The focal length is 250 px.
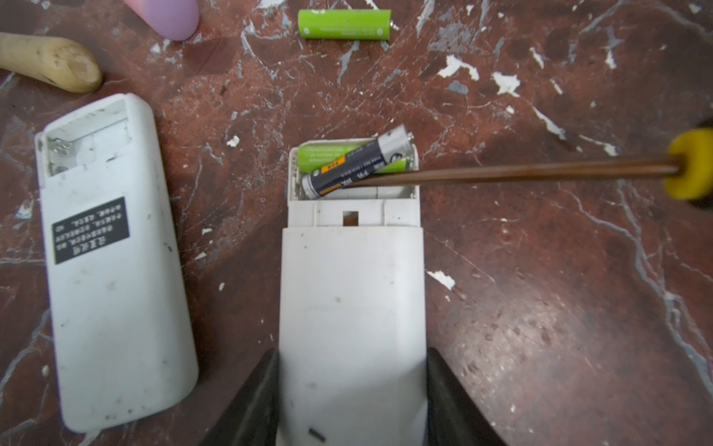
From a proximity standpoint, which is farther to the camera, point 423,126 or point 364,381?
point 423,126

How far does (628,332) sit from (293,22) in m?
0.189

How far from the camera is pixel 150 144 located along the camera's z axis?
0.116m

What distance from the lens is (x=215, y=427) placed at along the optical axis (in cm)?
6.1

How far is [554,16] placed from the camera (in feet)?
0.357

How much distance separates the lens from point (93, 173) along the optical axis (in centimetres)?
10.9

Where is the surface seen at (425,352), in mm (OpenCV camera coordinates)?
(25, 43, 88)

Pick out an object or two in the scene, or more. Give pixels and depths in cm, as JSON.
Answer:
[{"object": "lime-green battery", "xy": [322, 154], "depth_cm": 9.9}, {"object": "white remote control", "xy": [351, 294], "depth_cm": 8.7}]

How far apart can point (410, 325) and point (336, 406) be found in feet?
0.114

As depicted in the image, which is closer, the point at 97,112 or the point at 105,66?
the point at 97,112

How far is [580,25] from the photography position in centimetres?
10.7

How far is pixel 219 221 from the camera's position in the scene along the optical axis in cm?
11.8

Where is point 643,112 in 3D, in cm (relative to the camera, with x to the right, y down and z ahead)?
(11.5, -4.1, 9.9)

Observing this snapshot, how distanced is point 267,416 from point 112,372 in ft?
0.228

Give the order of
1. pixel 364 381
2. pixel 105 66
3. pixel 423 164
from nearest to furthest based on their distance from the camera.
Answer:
pixel 364 381, pixel 423 164, pixel 105 66

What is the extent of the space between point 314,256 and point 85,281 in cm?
9.8

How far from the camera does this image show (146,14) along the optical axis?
116 mm

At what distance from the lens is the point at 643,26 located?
0.339 feet
